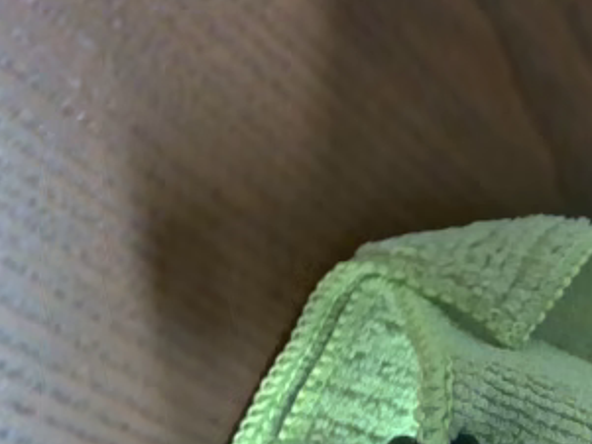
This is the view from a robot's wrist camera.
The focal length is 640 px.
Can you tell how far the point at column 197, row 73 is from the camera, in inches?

Around 4.3 inches

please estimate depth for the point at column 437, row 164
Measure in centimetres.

Around 12.5 centimetres

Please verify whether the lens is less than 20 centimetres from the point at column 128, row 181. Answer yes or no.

Yes

